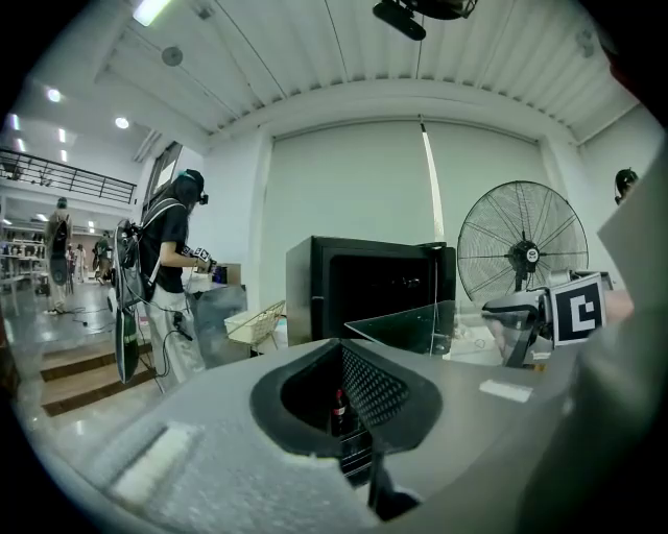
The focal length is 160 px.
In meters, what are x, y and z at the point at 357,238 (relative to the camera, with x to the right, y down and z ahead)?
(0.190, -0.213, 1.382)

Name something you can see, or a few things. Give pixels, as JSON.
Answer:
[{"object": "fridge", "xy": [365, 288]}, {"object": "shelf", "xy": [412, 323]}, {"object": "red-capped bottle", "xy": [337, 410]}, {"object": "pedestal fan", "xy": [522, 245]}]

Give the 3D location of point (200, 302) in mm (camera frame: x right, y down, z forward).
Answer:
(-952, 288, 891)

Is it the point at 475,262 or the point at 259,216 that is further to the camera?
the point at 259,216

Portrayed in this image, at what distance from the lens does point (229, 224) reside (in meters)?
1.450

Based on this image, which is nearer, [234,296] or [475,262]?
[475,262]

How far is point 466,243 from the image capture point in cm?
70.7

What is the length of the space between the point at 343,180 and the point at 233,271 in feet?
4.583

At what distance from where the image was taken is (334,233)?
142.1 centimetres

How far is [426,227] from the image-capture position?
1257 millimetres

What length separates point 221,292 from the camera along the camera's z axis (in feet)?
3.548

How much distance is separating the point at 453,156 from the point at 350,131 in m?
1.089

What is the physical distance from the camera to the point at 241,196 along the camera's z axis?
56.36 inches

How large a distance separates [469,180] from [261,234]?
2.151m

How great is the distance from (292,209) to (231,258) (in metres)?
0.804

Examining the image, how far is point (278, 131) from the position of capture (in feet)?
4.936

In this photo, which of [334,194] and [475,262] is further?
[334,194]

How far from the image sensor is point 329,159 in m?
1.435
